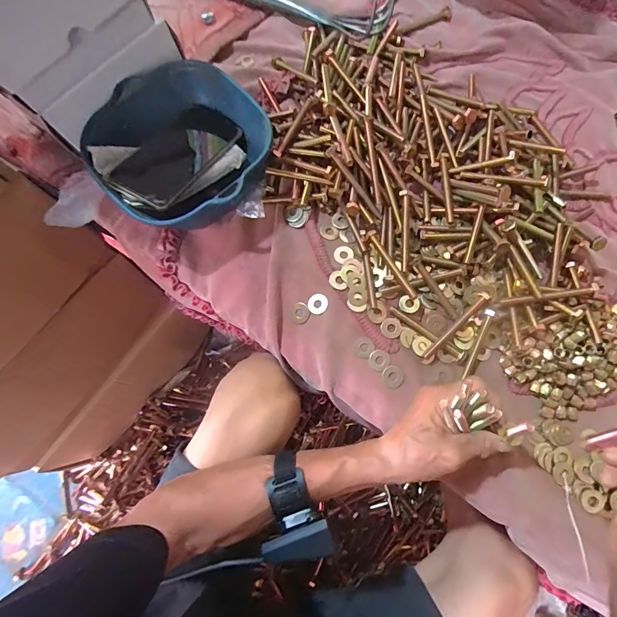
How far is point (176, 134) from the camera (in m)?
0.399
